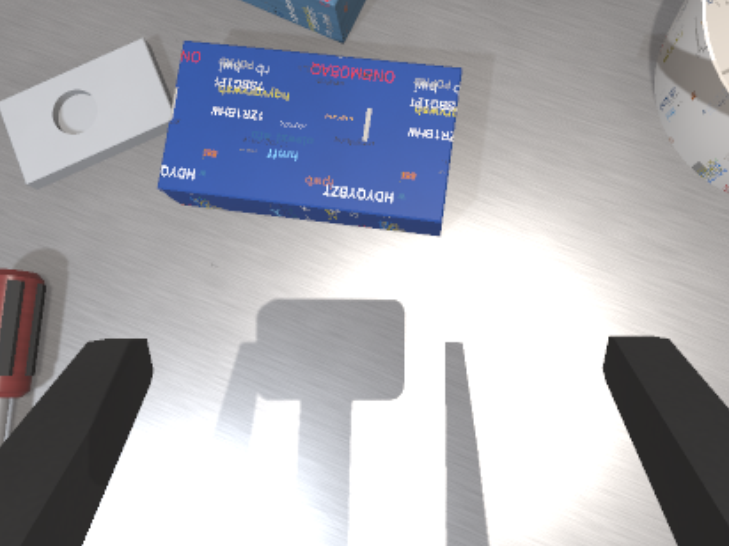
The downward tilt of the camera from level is 80°.
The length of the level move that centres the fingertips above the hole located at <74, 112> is 200 millimetres.
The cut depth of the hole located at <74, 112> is 5 millimetres.
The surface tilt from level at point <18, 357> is 68°.
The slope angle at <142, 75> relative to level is 0°.
